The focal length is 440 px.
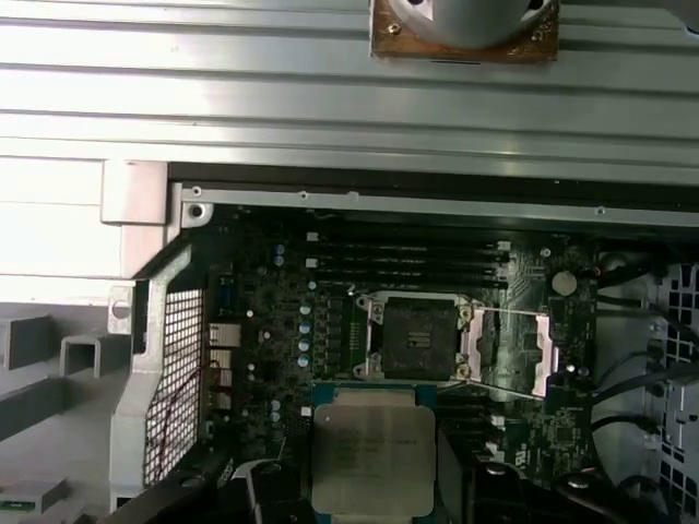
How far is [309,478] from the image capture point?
0.482 ft

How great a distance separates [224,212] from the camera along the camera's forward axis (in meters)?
0.223

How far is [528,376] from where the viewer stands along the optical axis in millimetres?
329

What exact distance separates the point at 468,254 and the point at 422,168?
0.278 ft

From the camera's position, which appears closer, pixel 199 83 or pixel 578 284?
pixel 578 284

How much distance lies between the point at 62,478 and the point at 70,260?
0.186 metres

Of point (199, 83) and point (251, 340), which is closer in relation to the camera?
point (251, 340)

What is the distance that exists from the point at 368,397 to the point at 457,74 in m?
0.312

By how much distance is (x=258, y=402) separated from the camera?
34.7cm

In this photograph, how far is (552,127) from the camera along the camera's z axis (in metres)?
0.369

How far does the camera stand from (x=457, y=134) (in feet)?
1.213

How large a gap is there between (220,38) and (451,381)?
1.143ft

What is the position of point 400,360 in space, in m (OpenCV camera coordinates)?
(0.042, 0.075, 0.345)

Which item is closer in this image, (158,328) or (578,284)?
(158,328)

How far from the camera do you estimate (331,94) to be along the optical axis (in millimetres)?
370

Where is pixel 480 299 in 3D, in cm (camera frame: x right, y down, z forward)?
(10.5, 2.6, 34.4)

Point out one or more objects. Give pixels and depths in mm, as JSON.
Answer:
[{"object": "cpu", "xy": [372, 450], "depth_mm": 149}]

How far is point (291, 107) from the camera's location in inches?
14.59
